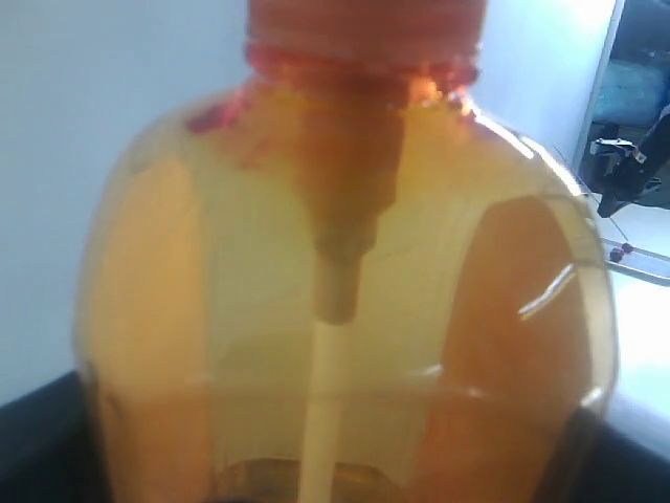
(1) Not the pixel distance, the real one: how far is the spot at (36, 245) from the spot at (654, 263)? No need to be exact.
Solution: The distance is about 116 cm.
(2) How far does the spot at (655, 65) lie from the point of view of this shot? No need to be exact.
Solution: Close to 213 cm.
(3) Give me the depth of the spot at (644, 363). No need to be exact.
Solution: About 74 cm from the camera.
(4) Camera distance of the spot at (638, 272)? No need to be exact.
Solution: 106 cm, roughly.
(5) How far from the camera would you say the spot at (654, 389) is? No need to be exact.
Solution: It's 68 cm away.
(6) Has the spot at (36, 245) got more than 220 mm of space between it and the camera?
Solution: yep
